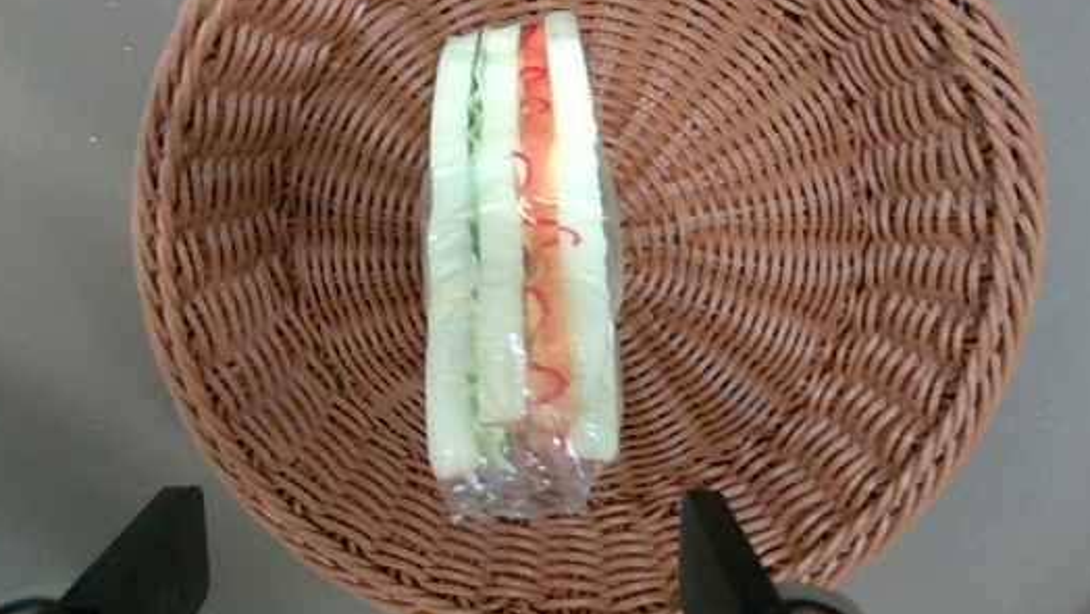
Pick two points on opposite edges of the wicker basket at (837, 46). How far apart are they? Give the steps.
Real size: about 29.2 cm
Edges: (163, 367), (1014, 49)
Size in pixels = sqrt((1014 - 163)^2 + (367 - 49)^2) = 908 px
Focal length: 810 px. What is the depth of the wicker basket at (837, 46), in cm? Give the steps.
Depth = focal length * real size / size in pixels = 810 * 29.2 / 908 = 26.0 cm
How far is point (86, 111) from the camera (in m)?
0.31
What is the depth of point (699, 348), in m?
0.31
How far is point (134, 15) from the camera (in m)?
0.31
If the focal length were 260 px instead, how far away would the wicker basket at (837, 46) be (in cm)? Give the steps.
Depth = focal length * real size / size in pixels = 260 * 29.2 / 908 = 8.4 cm
